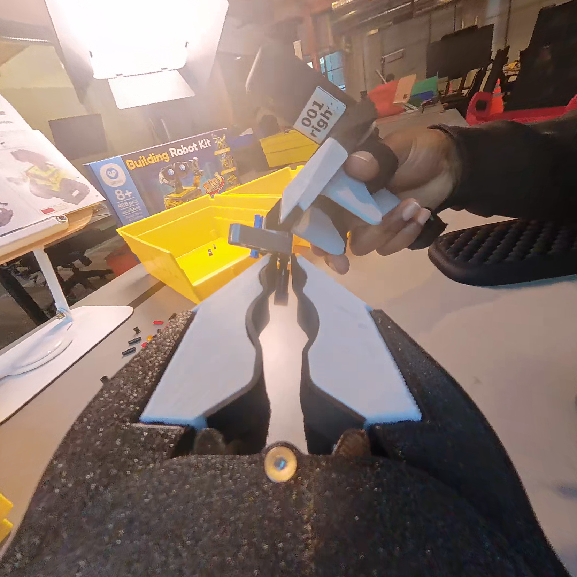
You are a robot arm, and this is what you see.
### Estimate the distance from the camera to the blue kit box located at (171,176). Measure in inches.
approximately 25.3 in

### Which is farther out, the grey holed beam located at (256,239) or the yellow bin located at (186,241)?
the yellow bin

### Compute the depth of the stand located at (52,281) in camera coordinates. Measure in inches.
approximately 16.8 in

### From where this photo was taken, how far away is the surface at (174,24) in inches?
approximately 21.7 in

